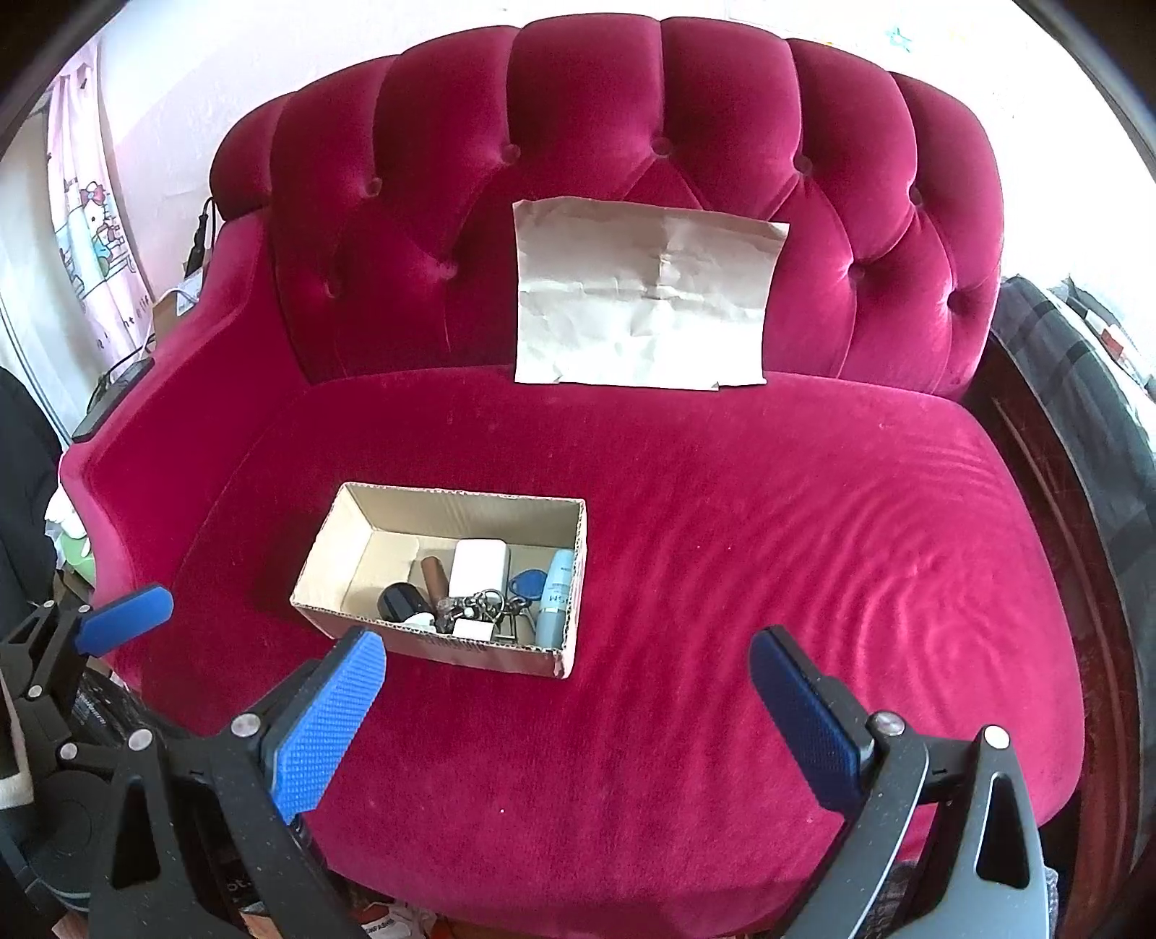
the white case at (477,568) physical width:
1.7 inches.
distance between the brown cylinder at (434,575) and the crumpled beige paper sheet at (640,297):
15.1 inches.
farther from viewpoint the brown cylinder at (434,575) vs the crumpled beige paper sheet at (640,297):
The crumpled beige paper sheet.
